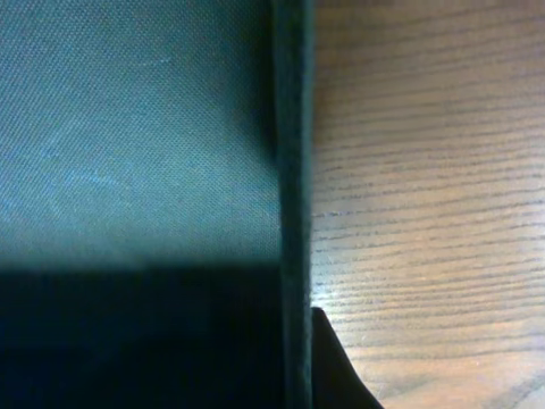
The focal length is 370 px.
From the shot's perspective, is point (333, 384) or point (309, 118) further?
point (309, 118)

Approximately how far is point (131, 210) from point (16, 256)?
4.9cm

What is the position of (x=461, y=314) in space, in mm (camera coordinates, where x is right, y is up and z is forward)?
(83, -48, 157)

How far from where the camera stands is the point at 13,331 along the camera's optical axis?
157 millimetres

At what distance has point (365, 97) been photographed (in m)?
0.115

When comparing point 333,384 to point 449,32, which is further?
point 449,32

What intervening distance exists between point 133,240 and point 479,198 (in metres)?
0.129

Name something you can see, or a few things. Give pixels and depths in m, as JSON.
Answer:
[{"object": "wall", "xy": [293, 170], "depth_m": 0.122}]

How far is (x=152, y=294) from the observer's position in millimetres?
148

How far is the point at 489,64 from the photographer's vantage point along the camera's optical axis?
0.112m

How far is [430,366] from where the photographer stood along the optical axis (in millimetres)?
171

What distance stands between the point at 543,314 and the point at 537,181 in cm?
6.9

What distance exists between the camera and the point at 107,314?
6.01 inches

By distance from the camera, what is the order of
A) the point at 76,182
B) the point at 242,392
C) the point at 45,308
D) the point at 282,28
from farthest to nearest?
the point at 45,308 → the point at 76,182 → the point at 282,28 → the point at 242,392

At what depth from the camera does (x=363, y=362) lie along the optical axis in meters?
0.169

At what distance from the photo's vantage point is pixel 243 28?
0.344 feet

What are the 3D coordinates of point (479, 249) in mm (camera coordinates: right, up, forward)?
(83, -18, 142)

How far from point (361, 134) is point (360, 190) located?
0.067 ft
